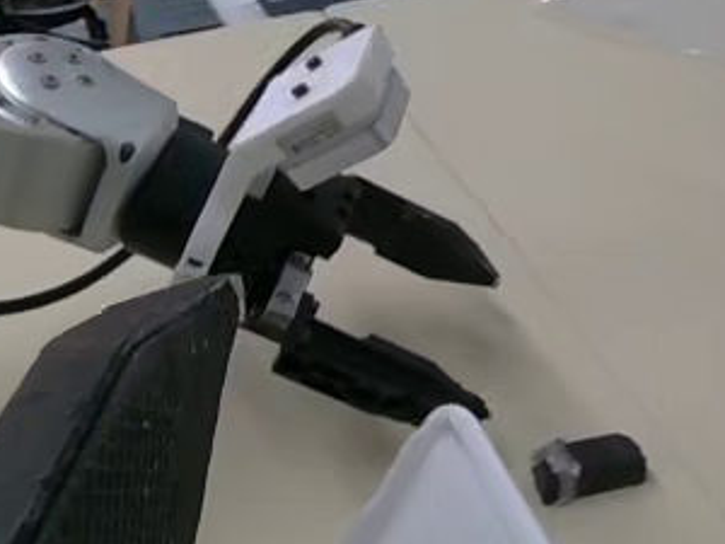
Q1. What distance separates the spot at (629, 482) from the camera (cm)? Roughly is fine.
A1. Approx. 35 cm

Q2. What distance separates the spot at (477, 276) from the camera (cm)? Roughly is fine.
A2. Approx. 40 cm

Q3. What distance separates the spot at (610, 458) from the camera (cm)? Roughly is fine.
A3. Approx. 34 cm

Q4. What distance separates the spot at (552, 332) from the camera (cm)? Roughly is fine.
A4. Approx. 42 cm

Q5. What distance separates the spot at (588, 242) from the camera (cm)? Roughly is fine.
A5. Approx. 47 cm

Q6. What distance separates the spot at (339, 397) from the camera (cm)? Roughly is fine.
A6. Approx. 35 cm

